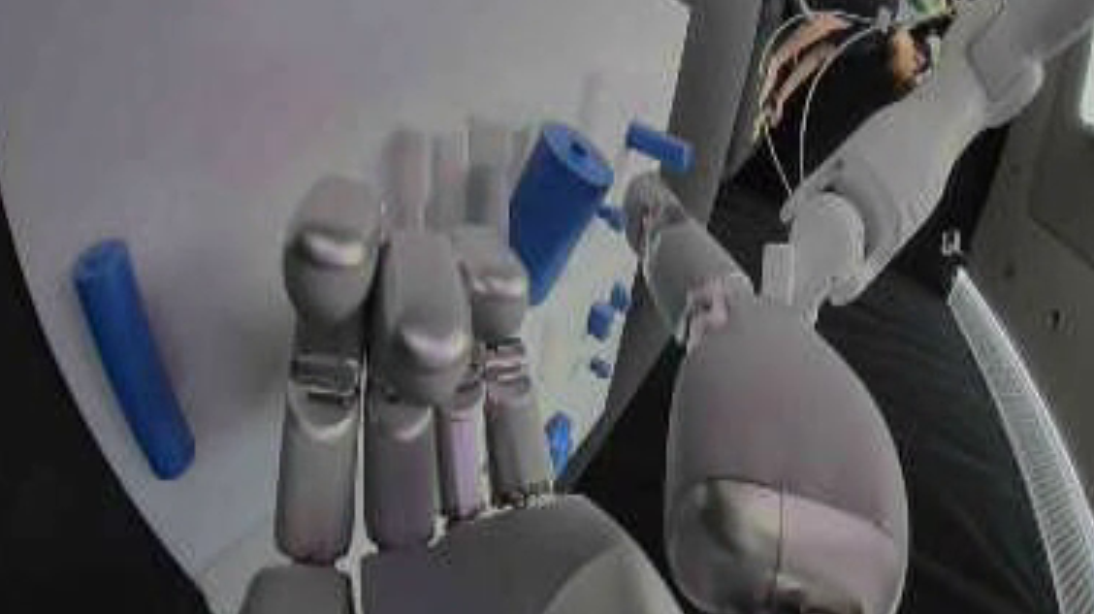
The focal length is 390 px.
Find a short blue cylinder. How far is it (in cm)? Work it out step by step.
Position in the image: (560, 205)
Opposite edges: (512, 195), (582, 231)
Apparent span = √((582 - 512)² + (231 - 195)²) = 79 px
Actual span ≈ 3.1 cm
Distance = focal length · actual span / apparent span = 390 · 3.1 / 79 = 15.3 cm
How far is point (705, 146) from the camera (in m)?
0.50
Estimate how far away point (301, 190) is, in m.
0.10
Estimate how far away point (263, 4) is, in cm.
7.3
